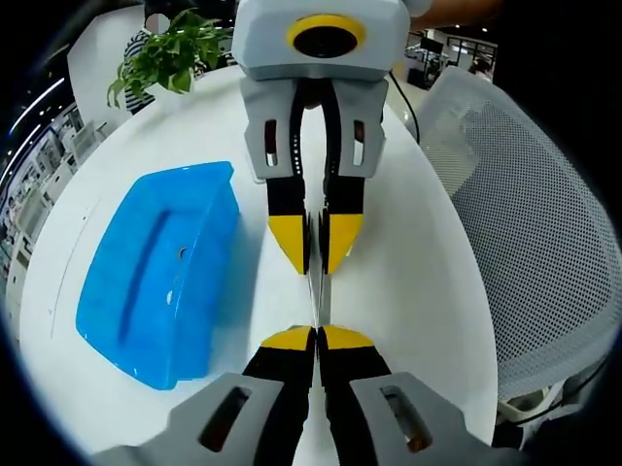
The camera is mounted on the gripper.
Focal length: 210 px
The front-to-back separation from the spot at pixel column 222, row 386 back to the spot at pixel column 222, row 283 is ninety-eight millimetres.
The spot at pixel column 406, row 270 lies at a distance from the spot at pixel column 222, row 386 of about one hundred forty-eight millimetres.
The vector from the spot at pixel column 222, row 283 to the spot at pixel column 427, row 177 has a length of two hundred fifty-two millimetres.
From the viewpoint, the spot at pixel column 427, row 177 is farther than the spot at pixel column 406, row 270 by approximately seventy-two millimetres.
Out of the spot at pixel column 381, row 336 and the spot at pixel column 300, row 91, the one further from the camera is the spot at pixel column 381, row 336.
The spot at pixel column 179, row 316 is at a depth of eighty-four millimetres.
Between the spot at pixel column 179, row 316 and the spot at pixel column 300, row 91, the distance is one hundred forty-one millimetres.
